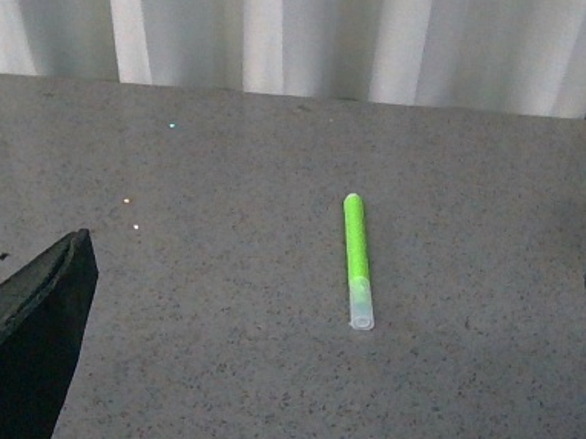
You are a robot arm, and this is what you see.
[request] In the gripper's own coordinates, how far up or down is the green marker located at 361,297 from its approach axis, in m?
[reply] down by 0.245
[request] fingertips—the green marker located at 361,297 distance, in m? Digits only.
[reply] 0.342
